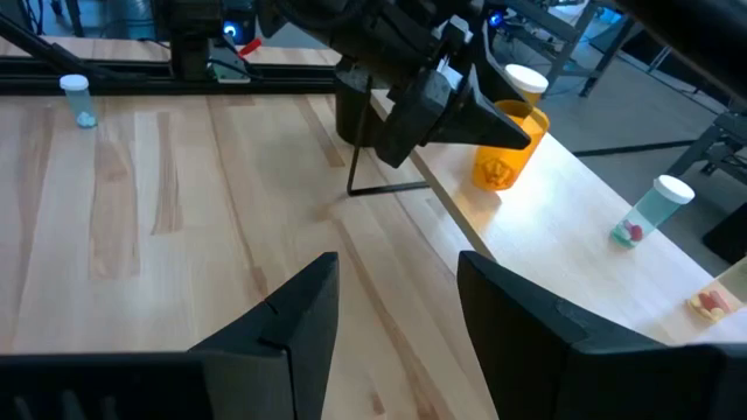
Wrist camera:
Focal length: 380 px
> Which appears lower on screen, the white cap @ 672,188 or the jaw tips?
the jaw tips
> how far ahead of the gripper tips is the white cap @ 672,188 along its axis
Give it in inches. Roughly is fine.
7
